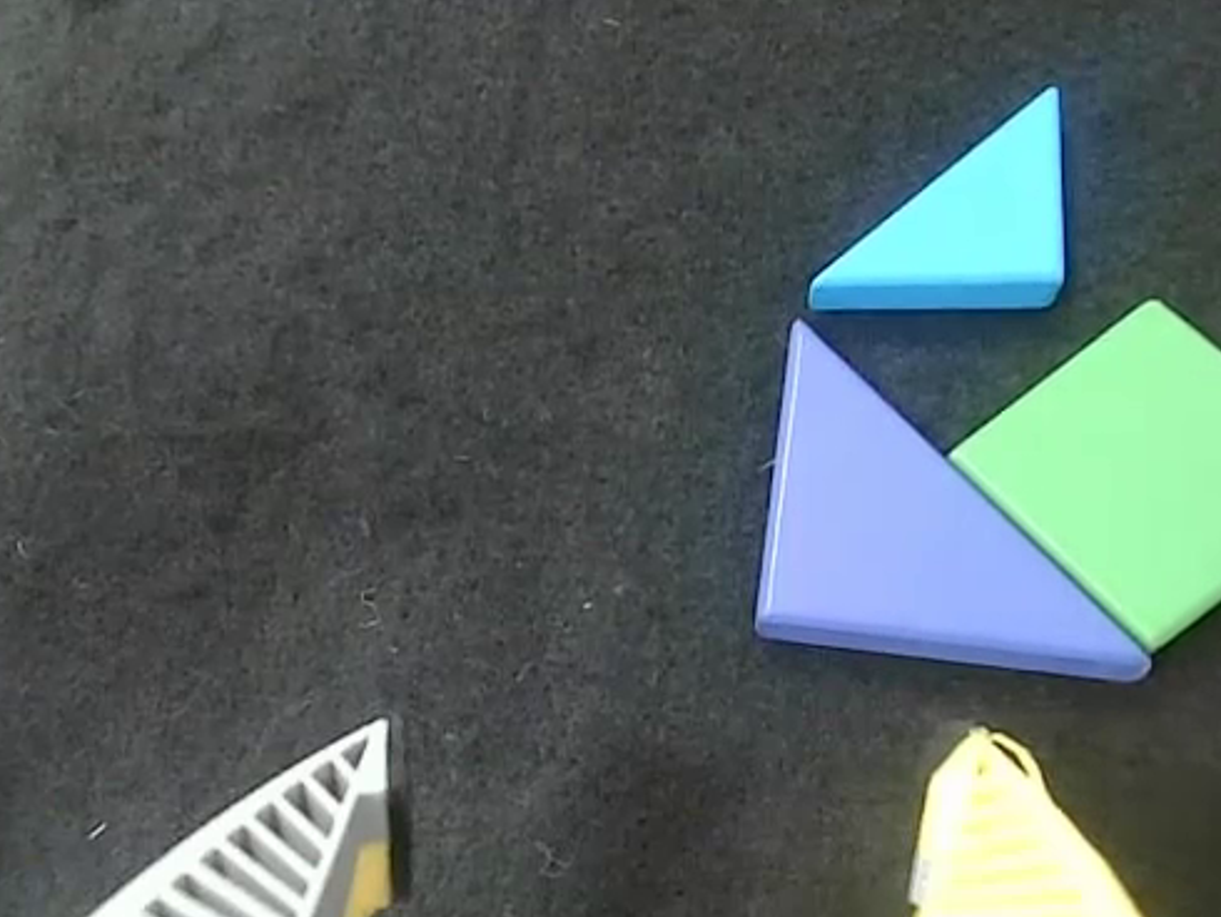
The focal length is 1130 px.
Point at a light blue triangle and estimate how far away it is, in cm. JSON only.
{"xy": [970, 223], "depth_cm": 16.2}
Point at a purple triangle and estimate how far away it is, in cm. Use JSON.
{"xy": [883, 559], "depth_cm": 14.7}
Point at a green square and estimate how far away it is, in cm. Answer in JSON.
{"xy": [1132, 472], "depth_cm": 14.3}
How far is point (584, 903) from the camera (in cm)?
15.0
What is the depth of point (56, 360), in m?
0.200
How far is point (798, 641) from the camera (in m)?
0.155
